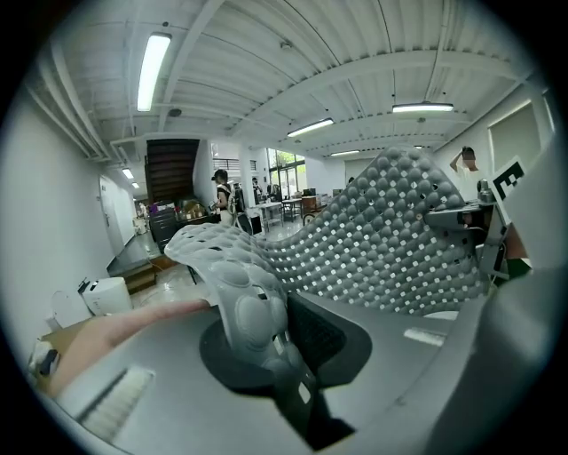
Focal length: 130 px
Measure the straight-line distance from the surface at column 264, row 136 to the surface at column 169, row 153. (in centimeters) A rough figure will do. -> It comes to 254 cm.
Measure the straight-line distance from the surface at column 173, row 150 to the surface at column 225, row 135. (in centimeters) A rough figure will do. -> It comes to 127 cm.
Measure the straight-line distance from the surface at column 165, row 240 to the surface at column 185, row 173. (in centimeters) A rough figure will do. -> It comes to 200 cm.
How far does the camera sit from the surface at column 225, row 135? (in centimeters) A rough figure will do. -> About 260 cm.
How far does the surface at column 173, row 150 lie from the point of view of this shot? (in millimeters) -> I'd estimate 2294 mm.
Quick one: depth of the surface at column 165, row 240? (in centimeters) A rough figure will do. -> Looks like 212 cm.
